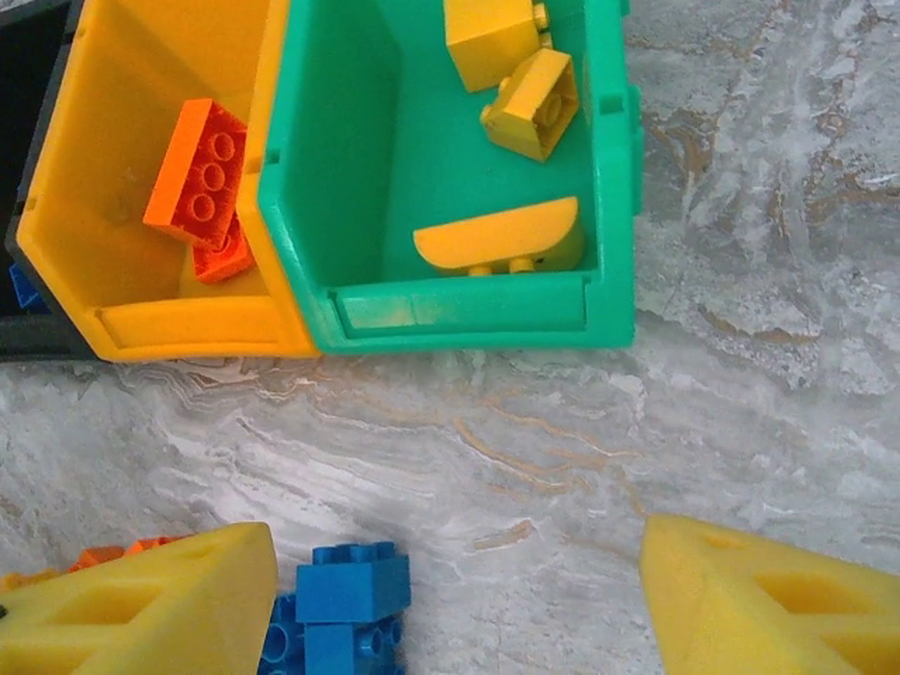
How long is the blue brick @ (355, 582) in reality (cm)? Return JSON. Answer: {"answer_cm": 4.2}
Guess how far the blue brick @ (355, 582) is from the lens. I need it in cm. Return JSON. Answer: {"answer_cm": 19.0}
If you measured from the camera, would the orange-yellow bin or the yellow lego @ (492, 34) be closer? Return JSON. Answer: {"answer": "yellow lego"}
